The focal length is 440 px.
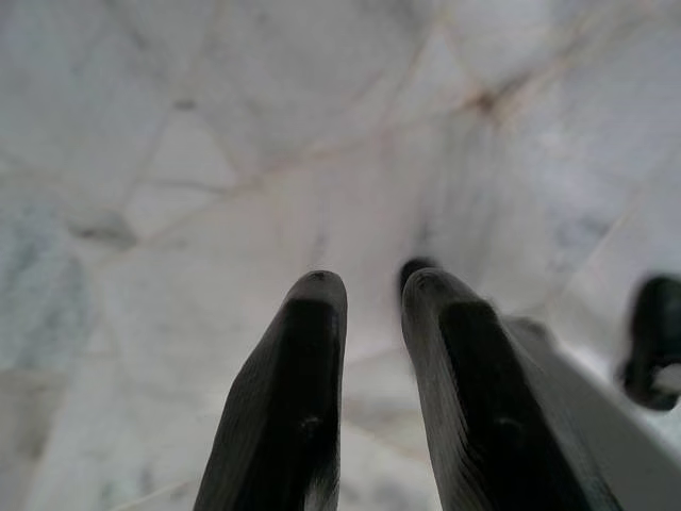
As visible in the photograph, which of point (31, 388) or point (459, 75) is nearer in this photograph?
point (459, 75)

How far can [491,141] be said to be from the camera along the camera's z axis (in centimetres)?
64.9

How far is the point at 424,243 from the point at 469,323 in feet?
1.963

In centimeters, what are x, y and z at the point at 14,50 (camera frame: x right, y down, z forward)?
(-67.7, -41.8, 87.4)

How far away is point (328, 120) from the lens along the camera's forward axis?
26.20 inches

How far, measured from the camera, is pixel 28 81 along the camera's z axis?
2.855 ft

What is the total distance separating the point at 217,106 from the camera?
2.293 feet

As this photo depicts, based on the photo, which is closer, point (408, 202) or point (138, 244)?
point (408, 202)

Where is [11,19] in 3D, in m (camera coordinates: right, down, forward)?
(-0.683, -0.480, 0.875)

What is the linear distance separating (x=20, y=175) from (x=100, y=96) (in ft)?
0.760

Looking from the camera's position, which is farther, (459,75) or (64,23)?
(64,23)

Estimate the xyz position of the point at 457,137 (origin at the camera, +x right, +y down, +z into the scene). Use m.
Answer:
(0.168, -0.178, 0.652)

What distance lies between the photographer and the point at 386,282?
0.665 m

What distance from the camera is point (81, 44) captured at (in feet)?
2.800

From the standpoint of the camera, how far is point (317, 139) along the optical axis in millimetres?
667

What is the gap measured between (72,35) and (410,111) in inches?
28.08

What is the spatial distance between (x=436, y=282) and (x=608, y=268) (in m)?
0.668

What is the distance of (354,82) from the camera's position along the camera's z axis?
662 millimetres

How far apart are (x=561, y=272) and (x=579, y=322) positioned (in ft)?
0.263

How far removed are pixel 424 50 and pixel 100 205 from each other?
64.5 cm

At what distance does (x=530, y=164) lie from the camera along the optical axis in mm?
645
